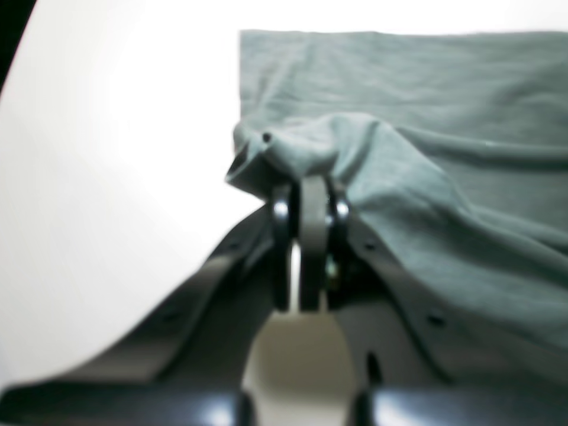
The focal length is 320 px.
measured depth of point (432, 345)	54 mm
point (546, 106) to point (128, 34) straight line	403 mm
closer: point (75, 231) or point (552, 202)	point (552, 202)
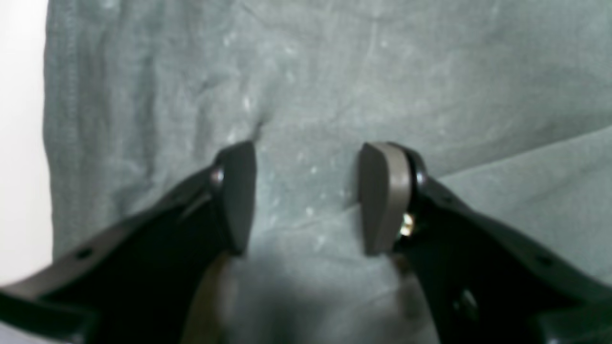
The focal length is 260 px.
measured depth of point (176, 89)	118 mm
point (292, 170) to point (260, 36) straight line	66 mm
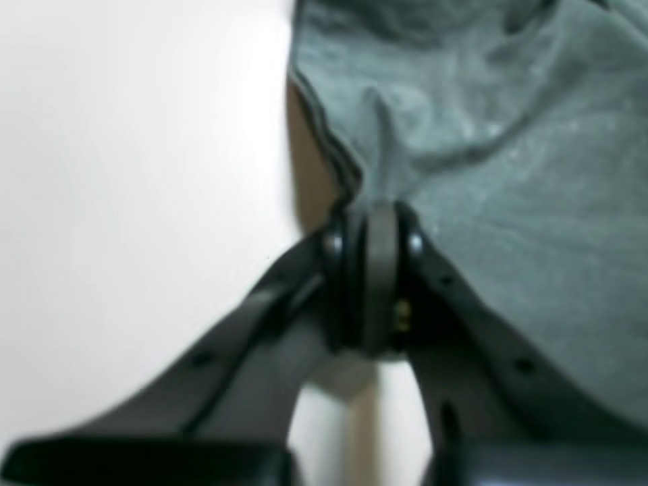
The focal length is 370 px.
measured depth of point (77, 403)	114 mm
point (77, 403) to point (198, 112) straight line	97 mm
